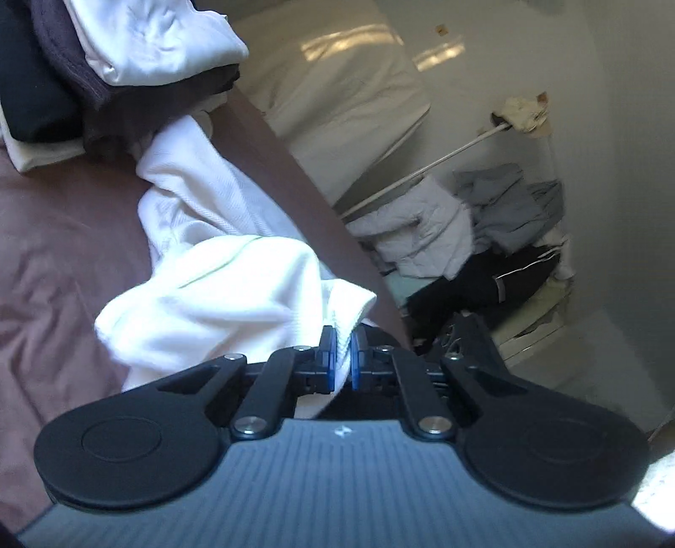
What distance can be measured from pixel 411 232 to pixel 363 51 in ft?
2.762

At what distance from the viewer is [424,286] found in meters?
1.556

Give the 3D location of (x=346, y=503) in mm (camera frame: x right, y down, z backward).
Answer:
(1, 39, -40)

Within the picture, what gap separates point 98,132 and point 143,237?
4.37 inches

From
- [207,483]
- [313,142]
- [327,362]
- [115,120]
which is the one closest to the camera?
[207,483]

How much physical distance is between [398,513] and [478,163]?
5.343 feet

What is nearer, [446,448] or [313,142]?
[446,448]

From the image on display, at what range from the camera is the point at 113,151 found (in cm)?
22.1

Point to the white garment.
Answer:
(203,295)

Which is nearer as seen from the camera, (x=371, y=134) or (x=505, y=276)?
(x=371, y=134)

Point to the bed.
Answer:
(51, 236)

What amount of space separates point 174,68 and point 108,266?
0.212m

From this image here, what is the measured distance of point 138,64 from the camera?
183 mm

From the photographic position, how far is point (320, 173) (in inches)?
43.14

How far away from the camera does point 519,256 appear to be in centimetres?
148.9

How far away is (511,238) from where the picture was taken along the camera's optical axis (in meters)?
1.367

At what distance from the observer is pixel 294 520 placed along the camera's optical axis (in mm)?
36

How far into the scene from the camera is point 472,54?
47.94 inches

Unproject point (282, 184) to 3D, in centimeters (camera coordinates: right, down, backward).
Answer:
(-13.8, -17.7, -69.0)
